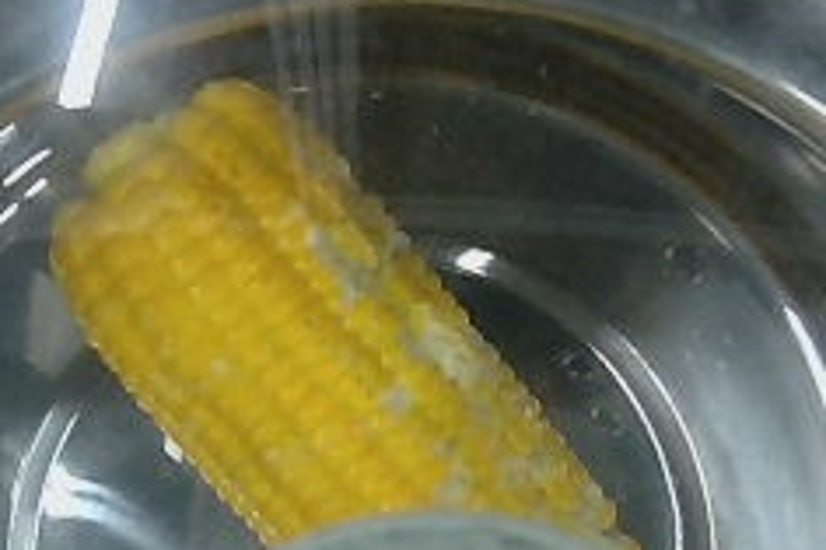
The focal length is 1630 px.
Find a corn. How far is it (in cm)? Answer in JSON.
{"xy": [264, 306], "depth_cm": 24.5}
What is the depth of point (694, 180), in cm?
27.0
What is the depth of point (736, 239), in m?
0.263
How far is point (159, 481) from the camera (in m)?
0.304
